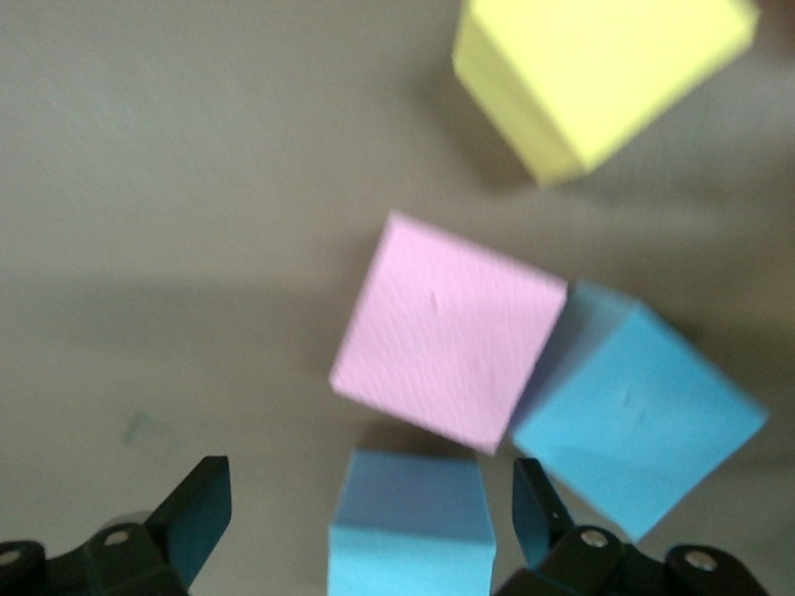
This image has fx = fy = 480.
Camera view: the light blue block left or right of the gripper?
right
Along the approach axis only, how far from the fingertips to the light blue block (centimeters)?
1.2 cm
